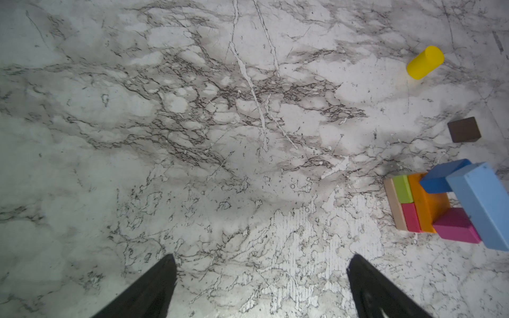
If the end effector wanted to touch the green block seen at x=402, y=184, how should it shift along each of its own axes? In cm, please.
right by 16.5 cm, down by 2.6 cm, forward by 11.1 cm
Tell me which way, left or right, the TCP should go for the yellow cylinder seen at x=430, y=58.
right
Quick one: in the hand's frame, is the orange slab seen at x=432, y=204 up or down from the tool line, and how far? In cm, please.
down by 3.1 cm
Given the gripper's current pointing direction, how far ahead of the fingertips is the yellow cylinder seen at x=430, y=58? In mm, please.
220 mm
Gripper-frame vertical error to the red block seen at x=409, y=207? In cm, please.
down by 4.4 cm
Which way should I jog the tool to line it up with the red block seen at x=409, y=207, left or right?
right
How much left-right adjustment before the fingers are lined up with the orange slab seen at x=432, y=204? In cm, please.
right by 17.8 cm
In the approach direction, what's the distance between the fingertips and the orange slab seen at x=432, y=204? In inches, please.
3.3 in
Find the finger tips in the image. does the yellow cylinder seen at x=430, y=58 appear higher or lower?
higher
